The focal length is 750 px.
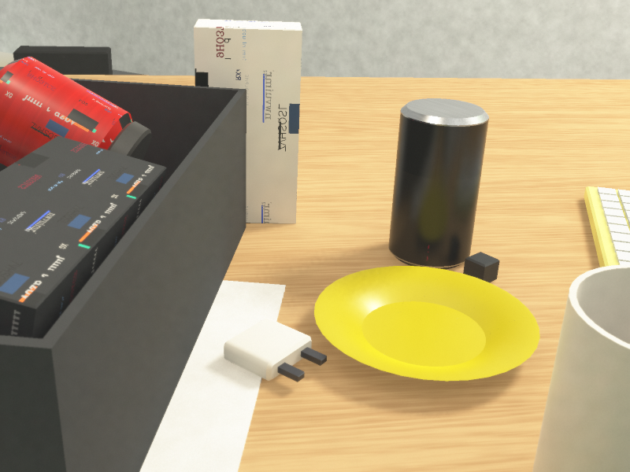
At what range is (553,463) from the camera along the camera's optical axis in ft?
1.073

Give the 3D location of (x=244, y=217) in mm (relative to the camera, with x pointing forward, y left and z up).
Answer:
(635, 59, 16)

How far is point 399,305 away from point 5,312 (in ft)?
0.974

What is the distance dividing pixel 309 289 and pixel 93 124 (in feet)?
0.624

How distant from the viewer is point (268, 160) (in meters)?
0.635

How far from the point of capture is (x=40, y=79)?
0.506 meters

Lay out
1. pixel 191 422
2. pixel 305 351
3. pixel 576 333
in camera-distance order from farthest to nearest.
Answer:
pixel 305 351
pixel 191 422
pixel 576 333

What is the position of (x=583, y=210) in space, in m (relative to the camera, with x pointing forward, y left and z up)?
(0.719, -0.257, 0.024)

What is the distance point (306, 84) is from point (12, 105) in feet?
2.298

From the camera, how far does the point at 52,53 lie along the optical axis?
5.703ft

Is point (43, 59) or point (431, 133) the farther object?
point (43, 59)

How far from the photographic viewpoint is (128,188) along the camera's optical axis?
420mm

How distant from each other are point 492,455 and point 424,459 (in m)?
0.037

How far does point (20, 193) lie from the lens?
377mm

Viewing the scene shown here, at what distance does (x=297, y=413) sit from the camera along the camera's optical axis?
1.376ft

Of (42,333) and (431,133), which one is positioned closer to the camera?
(42,333)

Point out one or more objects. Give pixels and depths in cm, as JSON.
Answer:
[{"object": "plug", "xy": [272, 350], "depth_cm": 44.9}, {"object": "can", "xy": [437, 182], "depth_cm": 55.6}, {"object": "plate", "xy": [427, 323], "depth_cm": 50.6}, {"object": "block", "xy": [482, 267], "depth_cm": 56.1}]

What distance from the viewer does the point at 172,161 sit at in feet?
2.042
